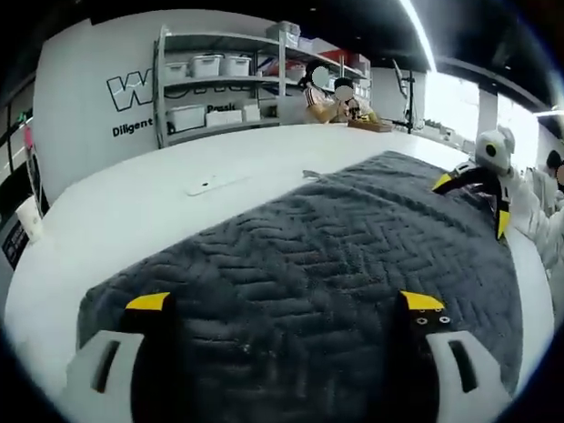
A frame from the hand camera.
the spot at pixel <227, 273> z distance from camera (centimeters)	13.1
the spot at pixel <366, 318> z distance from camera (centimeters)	9.6
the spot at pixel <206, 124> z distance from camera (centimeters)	191.5
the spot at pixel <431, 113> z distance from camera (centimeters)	360.1
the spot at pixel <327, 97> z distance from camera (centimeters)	141.2
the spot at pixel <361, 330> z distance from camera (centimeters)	8.9
